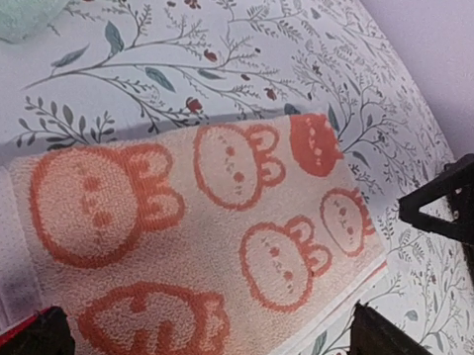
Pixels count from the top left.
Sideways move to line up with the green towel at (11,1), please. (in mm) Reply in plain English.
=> The side-to-side move that centers the gripper on the green towel at (11,1) is 113 millimetres to the left.
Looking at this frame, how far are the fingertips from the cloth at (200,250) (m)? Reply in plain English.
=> The straight-line distance between the gripper tips and the cloth at (200,250) is 0.053 metres.
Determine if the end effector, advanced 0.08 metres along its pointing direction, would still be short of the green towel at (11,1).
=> yes
